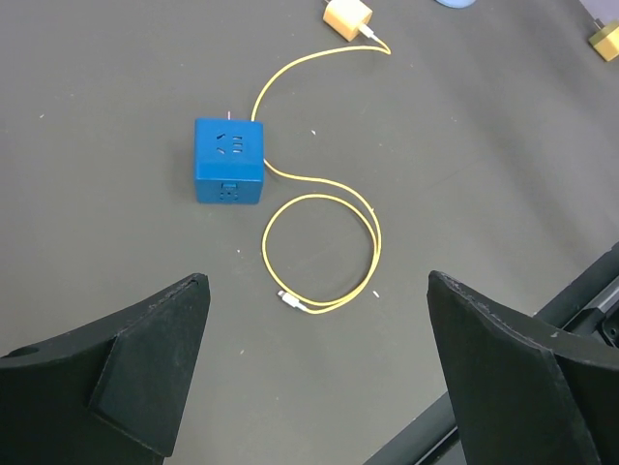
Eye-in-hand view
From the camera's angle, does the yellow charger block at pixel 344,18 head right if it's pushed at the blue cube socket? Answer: No.
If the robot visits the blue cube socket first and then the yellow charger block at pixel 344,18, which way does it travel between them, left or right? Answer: Right.
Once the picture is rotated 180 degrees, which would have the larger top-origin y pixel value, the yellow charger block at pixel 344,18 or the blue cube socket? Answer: The yellow charger block.
